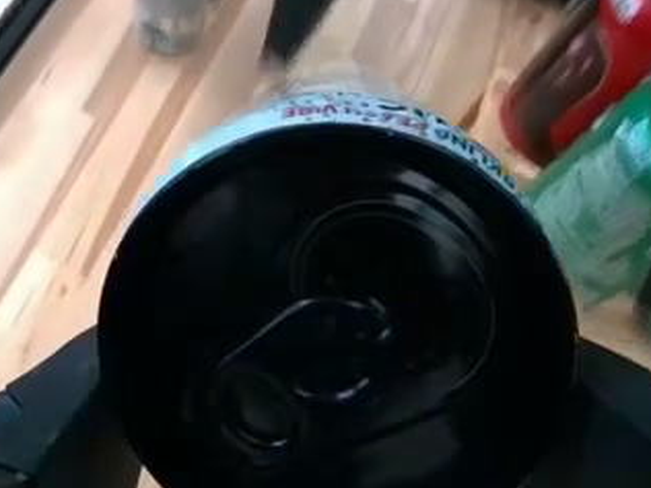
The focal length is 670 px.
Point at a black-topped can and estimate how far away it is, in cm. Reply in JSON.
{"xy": [338, 330], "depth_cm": 8.0}
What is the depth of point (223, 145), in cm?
7.4
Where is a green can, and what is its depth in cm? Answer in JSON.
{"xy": [612, 192], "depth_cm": 25.0}
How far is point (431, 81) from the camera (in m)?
0.580
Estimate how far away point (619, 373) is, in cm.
7.8
